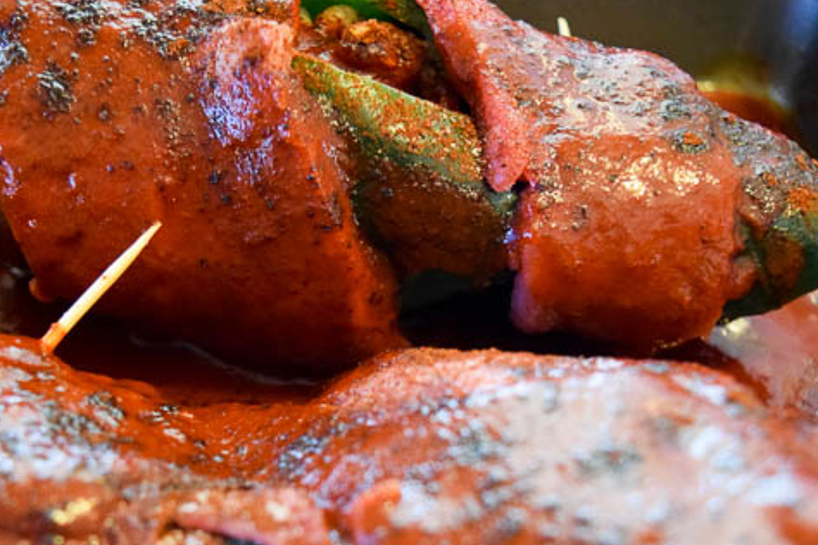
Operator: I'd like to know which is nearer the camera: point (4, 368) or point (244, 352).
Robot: point (4, 368)
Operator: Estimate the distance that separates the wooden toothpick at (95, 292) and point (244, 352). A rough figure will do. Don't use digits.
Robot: three centimetres
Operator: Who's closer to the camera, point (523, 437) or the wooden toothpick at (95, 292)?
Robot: point (523, 437)
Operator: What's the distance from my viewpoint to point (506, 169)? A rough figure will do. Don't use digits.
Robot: twenty centimetres
